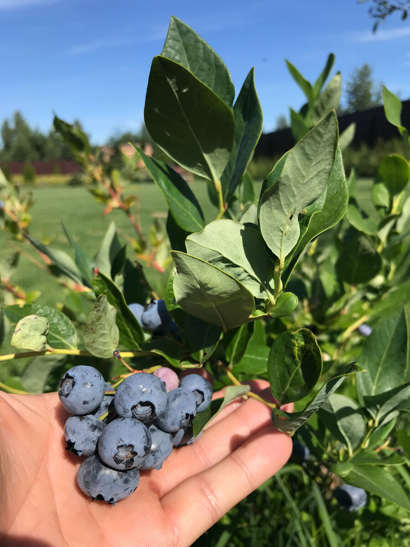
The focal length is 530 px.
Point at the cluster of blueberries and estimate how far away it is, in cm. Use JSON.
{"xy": [127, 424], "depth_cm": 17.4}
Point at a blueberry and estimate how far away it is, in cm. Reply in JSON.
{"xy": [106, 481], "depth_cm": 18.0}
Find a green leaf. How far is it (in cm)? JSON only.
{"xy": [297, 185], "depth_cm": 15.0}
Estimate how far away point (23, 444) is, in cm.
21.1
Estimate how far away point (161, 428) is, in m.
0.189
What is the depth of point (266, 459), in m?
0.225
